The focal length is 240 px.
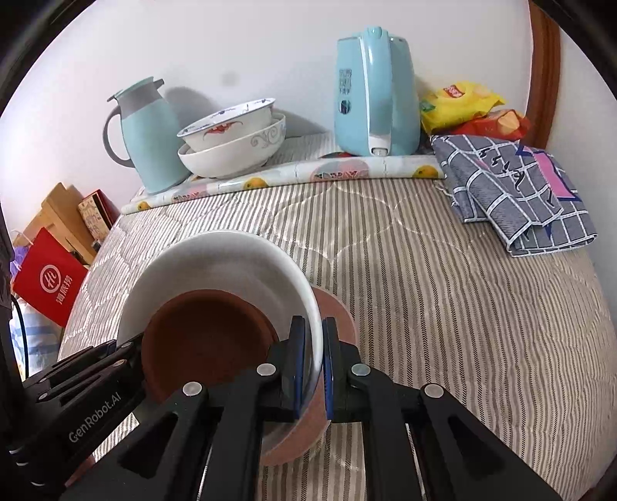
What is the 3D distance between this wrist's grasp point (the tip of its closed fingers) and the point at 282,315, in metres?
0.020

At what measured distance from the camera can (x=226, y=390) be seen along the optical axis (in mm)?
68

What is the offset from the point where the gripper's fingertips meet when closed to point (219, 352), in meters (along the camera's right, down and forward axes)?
(-0.052, 0.012, -0.014)

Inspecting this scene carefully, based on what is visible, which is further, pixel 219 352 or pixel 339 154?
pixel 339 154

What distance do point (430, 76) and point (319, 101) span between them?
23.6 cm

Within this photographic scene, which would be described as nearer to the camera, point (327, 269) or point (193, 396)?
point (193, 396)

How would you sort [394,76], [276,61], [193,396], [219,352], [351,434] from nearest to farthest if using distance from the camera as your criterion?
1. [193,396]
2. [219,352]
3. [351,434]
4. [394,76]
5. [276,61]

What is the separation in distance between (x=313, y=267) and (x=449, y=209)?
189mm

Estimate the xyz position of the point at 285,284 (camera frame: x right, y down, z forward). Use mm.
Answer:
(-15, 12, 125)

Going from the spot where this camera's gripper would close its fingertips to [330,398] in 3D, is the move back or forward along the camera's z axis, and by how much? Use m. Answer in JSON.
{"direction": "back", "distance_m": 0.061}

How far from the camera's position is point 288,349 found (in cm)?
9.0

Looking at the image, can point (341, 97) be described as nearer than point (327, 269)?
No

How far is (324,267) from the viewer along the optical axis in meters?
0.239

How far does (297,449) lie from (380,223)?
23.8 centimetres

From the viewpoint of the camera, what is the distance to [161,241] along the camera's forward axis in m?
0.310

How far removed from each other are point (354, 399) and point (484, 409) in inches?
6.30

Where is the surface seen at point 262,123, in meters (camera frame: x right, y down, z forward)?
(-0.078, -0.213, 0.313)

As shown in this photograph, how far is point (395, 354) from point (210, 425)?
6.14 inches

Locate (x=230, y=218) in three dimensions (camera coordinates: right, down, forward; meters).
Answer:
(-0.115, -0.061, 0.310)

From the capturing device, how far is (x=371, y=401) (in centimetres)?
6.2

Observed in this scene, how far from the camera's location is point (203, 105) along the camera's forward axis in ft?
1.262

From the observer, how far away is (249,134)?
1.003ft

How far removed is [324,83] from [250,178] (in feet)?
0.823

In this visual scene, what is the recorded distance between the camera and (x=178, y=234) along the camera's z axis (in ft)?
1.022

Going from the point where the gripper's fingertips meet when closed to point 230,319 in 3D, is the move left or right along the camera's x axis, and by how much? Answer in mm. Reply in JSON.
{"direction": "left", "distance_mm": 45}

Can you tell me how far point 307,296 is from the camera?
0.333 ft

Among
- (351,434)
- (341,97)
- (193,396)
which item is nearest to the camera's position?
(193,396)
